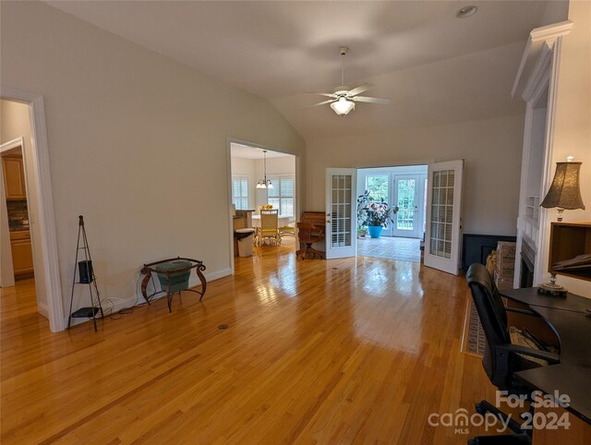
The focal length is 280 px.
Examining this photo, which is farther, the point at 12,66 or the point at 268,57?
the point at 268,57

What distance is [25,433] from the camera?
1.71 m

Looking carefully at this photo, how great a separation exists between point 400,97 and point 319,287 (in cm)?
359

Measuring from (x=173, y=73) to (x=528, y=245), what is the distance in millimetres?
4846

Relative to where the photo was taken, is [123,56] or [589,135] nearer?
[589,135]

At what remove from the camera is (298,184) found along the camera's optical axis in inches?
271

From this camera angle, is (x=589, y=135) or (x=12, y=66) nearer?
(x=589, y=135)

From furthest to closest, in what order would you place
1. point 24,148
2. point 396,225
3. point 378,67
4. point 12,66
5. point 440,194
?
point 396,225, point 440,194, point 378,67, point 24,148, point 12,66

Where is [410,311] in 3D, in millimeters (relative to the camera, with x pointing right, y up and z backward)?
(1406, -1090, -3432)

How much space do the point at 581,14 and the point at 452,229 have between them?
3.53 m

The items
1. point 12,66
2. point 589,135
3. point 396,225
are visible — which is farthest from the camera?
point 396,225

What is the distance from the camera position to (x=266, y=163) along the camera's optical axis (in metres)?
11.0

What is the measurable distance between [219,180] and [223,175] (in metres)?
0.12

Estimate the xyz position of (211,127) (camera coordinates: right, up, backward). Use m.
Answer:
(-1.34, 1.52, -4.50)

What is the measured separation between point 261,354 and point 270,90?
4.40m

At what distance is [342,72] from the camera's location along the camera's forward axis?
4.25 m

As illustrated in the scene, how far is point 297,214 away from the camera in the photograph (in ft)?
22.7

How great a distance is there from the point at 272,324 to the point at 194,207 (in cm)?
226

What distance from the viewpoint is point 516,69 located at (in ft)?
12.7

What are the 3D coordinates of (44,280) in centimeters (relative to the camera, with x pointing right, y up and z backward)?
(-278, -64, -311)

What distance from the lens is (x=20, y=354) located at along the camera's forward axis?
8.33ft

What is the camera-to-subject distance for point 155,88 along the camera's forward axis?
3.70 m

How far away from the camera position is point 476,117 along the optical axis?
5.02 metres
